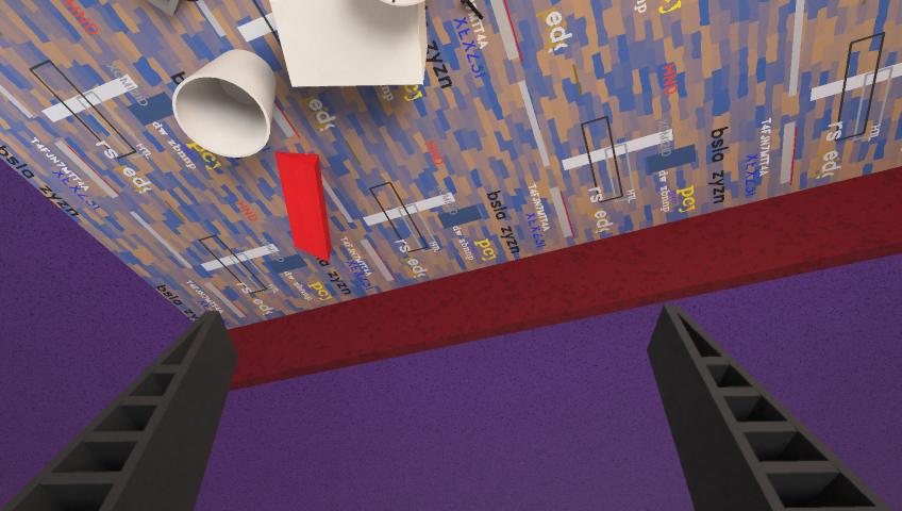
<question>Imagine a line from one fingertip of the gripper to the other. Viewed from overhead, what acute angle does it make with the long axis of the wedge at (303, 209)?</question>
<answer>86 deg.</answer>
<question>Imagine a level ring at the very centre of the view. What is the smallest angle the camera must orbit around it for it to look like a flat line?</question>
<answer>44 deg.</answer>
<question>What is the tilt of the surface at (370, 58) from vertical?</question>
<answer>90 deg.</answer>
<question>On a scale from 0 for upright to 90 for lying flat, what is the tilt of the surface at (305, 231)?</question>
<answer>64 deg.</answer>
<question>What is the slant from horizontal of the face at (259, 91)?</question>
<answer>81 deg.</answer>
